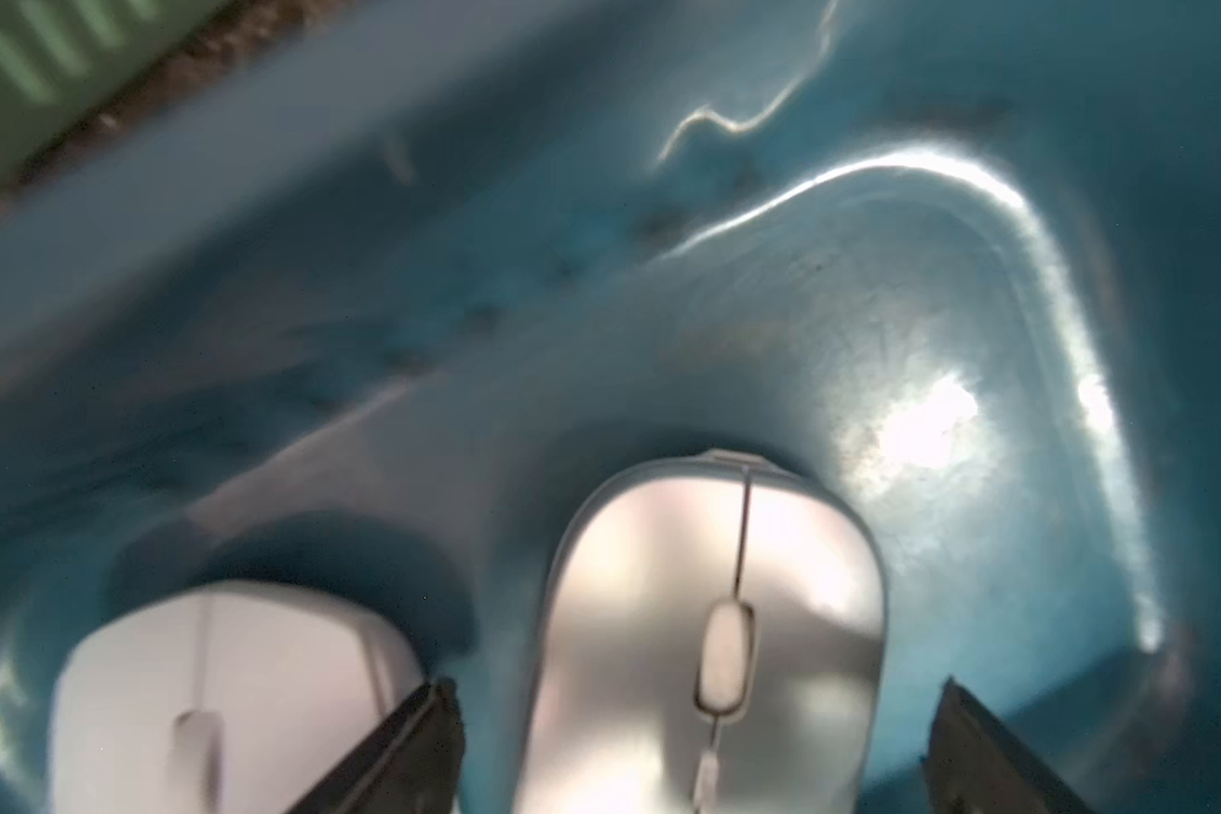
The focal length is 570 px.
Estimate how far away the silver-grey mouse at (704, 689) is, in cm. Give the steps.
Actual size ≈ 5.5 cm
Endpoints: (541, 663), (873, 717)
Size in pixels = sqrt((873 - 541)^2 + (717 - 663)^2) = 336 px
Distance = focal length * actual size / size in pixels = 570 * 5.5 / 336 = 9.3 cm
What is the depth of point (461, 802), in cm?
11.7
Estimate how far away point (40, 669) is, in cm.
10.6
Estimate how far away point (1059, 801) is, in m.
0.070
